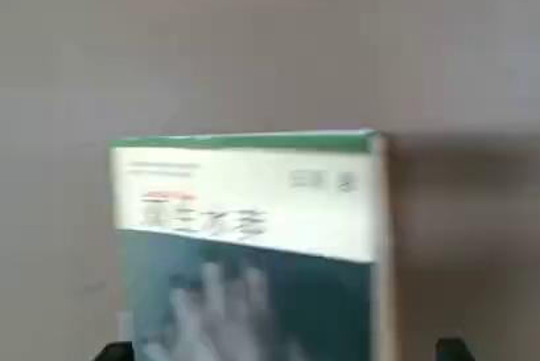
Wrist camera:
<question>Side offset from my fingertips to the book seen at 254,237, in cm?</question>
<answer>2.6 centimetres to the left.</answer>
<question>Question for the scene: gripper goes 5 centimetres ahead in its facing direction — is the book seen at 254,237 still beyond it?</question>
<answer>Yes.</answer>
